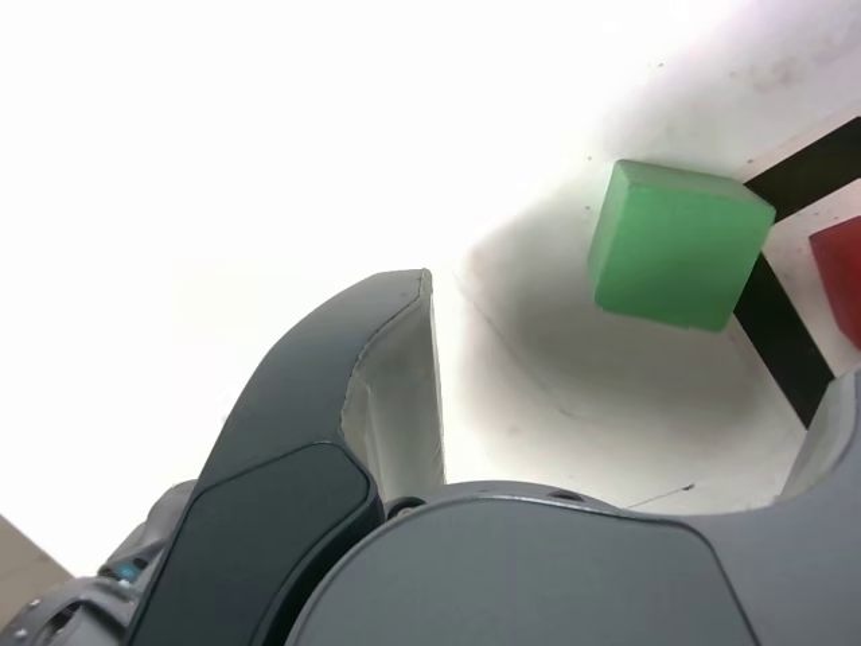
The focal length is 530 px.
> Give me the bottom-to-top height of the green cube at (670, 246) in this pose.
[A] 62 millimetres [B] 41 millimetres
B
